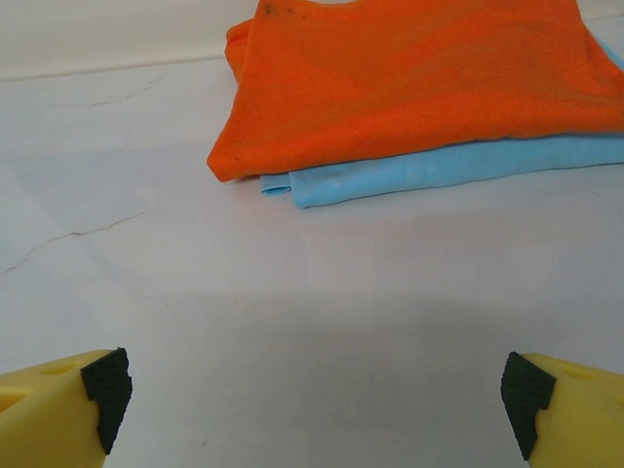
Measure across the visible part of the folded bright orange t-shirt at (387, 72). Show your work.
Actual size ~ 22.5 cm
Opposite edges: (237, 91), (600, 46)
Size in the image = sqrt((600 - 237)**2 + (91 - 46)**2) = 366 px
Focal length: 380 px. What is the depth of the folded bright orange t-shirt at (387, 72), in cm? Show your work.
Distance = focal length * actual size / size in the image = 380 * 22.5 / 366 = 23.4 cm
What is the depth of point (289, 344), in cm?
17.6
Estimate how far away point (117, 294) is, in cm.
20.6
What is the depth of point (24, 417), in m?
0.063
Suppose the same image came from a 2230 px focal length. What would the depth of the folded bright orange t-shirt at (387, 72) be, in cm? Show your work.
Distance = focal length * actual size / size in the image = 2230 * 22.5 / 366 = 137.1 cm
